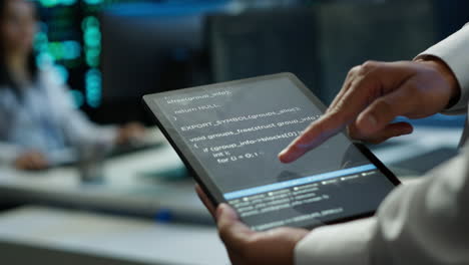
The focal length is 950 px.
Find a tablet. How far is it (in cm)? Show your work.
Position in the image: (254, 146)
Endpoints: (145, 95), (378, 204)
Apparent size = sqrt((378 - 145)^2 + (204 - 95)^2) = 257 px
True size: about 25.0 cm
Depth = focal length * true size / apparent size = 950 * 25.0 / 257 = 92.4 cm
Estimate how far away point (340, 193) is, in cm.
89.3
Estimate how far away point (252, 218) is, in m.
0.862
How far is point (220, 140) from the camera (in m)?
0.931
